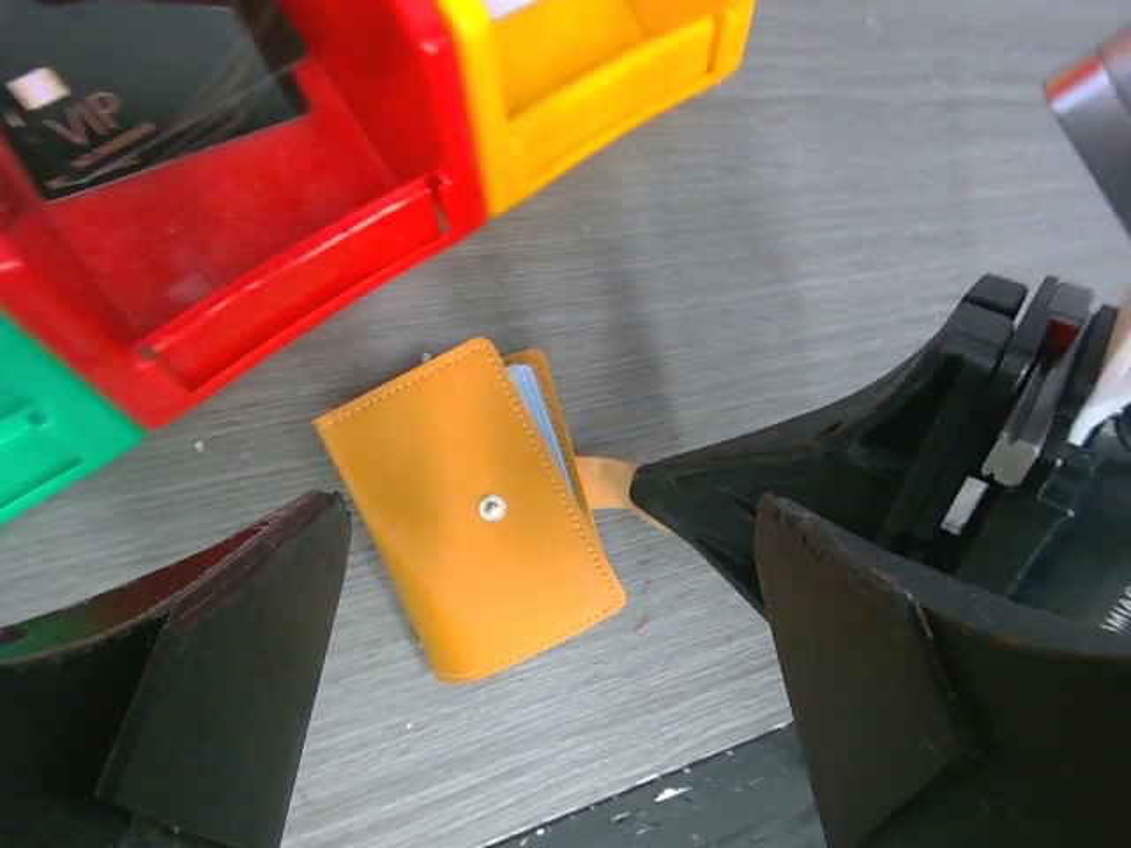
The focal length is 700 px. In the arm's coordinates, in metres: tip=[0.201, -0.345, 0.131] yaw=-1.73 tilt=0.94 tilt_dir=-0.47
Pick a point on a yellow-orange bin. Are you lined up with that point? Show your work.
Yellow-orange bin: at (568, 96)
Going straight down, the gripper lands at: (459, 484)
Error right in the picture ≈ 0.032 m
Error up in the picture ≈ 0.124 m
Picture right, in the arm's axes = (cos(yaw), sin(yaw)) = (cos(-1.73), sin(-1.73)) = (-0.159, -0.987)
Picture up, in the arm's axes = (-sin(yaw), cos(yaw)) = (0.987, -0.159)
Move = error right · picture right + error up · picture up = 0.032 · (-0.159, -0.987) + 0.124 · (0.987, -0.159) = (0.117, -0.051) m
Target = tip + move = (0.201, -0.345) + (0.117, -0.051) = (0.318, -0.396) m
Distance to move = √(0.117² + (-0.051)²) = 0.128 m
Lined up (within 0.02 m)? 0.128 ≥ 0.02, so no
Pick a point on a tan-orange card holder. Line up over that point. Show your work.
Tan-orange card holder: at (481, 525)
Going straight down, the gripper lands at: (459, 484)
Error right in the picture ≈ 0.007 m
Error up in the picture ≈ -0.013 m
Picture right, in the arm's axes = (cos(yaw), sin(yaw)) = (cos(-1.73), sin(-1.73)) = (-0.159, -0.987)
Picture up, in the arm's axes = (-sin(yaw), cos(yaw)) = (0.987, -0.159)
Move = error right · picture right + error up · picture up = 0.007 · (-0.159, -0.987) + (-0.013) · (0.987, -0.159) = (-0.014, -0.005) m
Target = tip + move = (0.201, -0.345) + (-0.014, -0.005) = (0.187, -0.350) m
Distance to move = √((-0.014)² + (-0.005)²) = 0.015 m
Lined up to begin with (within 0.02 m)? 0.015 < 0.02, so yes
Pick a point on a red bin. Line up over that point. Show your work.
Red bin: at (163, 278)
Going straight down, the gripper lands at: (459, 484)
Error right in the picture ≈ -0.086 m
Error up in the picture ≈ 0.065 m
Picture right, in the arm's axes = (cos(yaw), sin(yaw)) = (cos(-1.73), sin(-1.73)) = (-0.159, -0.987)
Picture up, in the arm's axes = (-sin(yaw), cos(yaw)) = (0.987, -0.159)
Move = error right · picture right + error up · picture up = -0.086 · (-0.159, -0.987) + 0.065 · (0.987, -0.159) = (0.078, 0.075) m
Target = tip + move = (0.201, -0.345) + (0.078, 0.075) = (0.279, -0.270) m
Distance to move = √(0.078² + 0.075²) = 0.108 m
Lined up to begin with (within 0.02 m)? 0.108 ≥ 0.02, so no
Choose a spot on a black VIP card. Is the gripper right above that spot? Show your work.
Black VIP card: at (115, 87)
Going straight down, the gripper lands at: (459, 484)
Error right in the picture ≈ -0.098 m
Error up in the picture ≈ 0.121 m
Picture right, in the arm's axes = (cos(yaw), sin(yaw)) = (cos(-1.73), sin(-1.73)) = (-0.159, -0.987)
Picture up, in the arm's axes = (-sin(yaw), cos(yaw)) = (0.987, -0.159)
Move = error right · picture right + error up · picture up = -0.098 · (-0.159, -0.987) + 0.121 · (0.987, -0.159) = (0.135, 0.077) m
Target = tip + move = (0.201, -0.345) + (0.135, 0.077) = (0.336, -0.268) m
Distance to move = √(0.135² + 0.077²) = 0.155 m
Lined up (within 0.02 m)? 0.155 ≥ 0.02, so no
